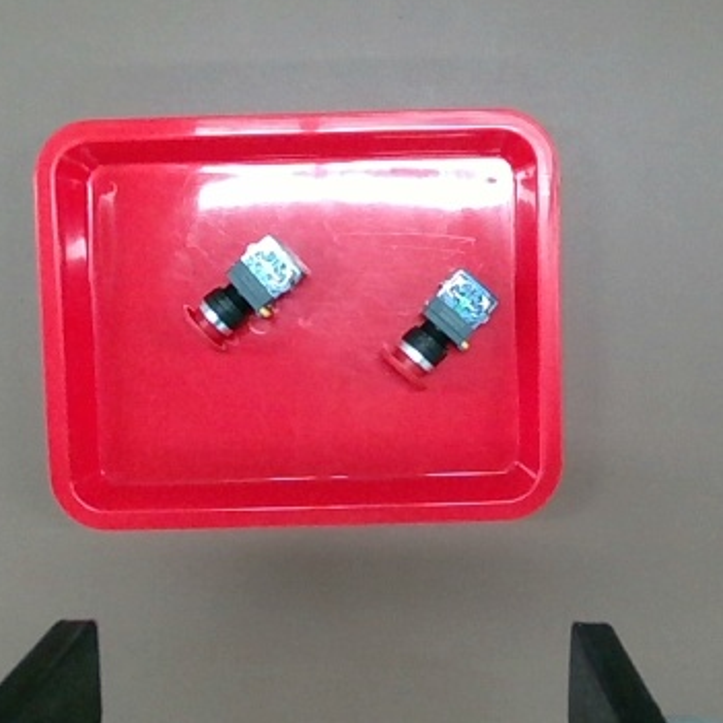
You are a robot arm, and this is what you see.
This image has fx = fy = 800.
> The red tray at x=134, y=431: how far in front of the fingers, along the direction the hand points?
37.3 cm from the fingertips.
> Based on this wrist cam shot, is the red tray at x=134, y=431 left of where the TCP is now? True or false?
True.
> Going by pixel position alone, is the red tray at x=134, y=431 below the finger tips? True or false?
False.
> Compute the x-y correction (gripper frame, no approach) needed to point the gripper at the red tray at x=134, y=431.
Shift 16.1 cm to the left and 3.3 cm down.
